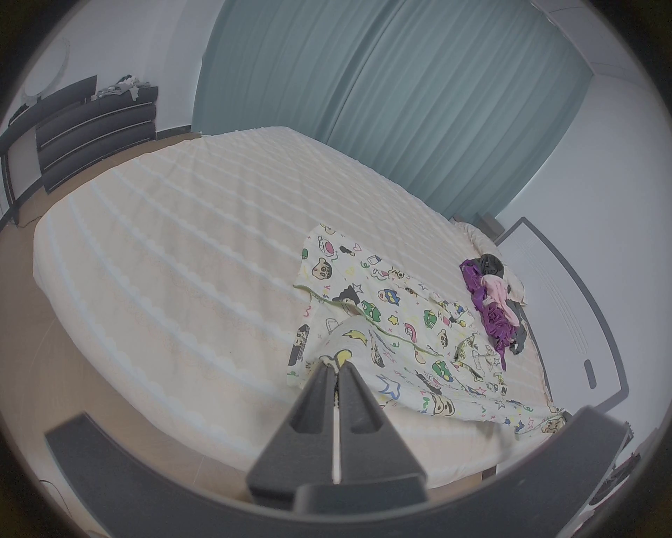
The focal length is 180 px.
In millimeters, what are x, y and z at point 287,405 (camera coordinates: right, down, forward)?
(-58, 168, 187)

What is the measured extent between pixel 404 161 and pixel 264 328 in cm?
159.7

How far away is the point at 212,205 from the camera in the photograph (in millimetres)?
337

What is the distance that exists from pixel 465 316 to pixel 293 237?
49.8 centimetres

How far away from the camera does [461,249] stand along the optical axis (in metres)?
0.885

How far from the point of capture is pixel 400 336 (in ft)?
1.050

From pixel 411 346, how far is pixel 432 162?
1538mm

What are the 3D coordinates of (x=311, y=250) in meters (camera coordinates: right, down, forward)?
(-0.049, -0.039, 0.377)

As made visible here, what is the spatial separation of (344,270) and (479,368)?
17.24 inches

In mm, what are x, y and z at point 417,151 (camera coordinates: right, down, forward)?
(667, -946, 1234)

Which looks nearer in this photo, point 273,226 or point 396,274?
point 273,226

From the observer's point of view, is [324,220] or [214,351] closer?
[214,351]

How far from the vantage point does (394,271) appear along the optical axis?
0.445 metres

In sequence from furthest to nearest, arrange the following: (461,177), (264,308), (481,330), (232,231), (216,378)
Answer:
1. (461,177)
2. (481,330)
3. (232,231)
4. (264,308)
5. (216,378)

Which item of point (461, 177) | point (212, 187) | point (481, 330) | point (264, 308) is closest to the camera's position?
point (264, 308)

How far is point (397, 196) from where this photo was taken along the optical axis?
95.3 centimetres

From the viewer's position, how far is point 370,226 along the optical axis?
561 millimetres

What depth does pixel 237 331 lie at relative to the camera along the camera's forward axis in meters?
0.218

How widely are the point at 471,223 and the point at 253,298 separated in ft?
6.751

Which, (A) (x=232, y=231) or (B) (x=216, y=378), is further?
(A) (x=232, y=231)

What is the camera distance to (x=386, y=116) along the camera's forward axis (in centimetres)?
111.4

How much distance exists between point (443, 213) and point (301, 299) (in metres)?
1.796

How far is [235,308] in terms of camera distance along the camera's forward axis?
0.779 feet
